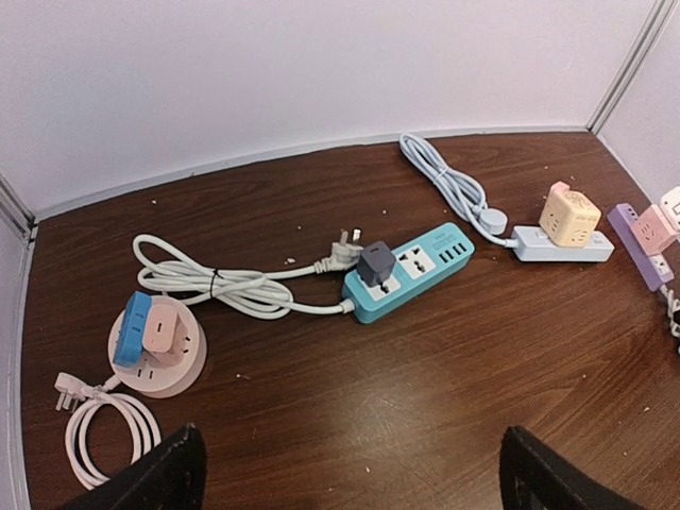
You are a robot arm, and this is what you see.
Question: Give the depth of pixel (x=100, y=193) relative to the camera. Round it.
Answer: Close to 43 cm.

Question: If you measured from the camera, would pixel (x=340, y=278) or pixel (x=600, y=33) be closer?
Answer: Pixel (x=340, y=278) is in front.

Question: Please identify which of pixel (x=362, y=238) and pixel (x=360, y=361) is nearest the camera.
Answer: That would be pixel (x=360, y=361).

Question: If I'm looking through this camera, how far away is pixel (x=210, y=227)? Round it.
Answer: That's 42 cm.

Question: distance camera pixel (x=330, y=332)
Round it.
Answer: It's 36 cm away.

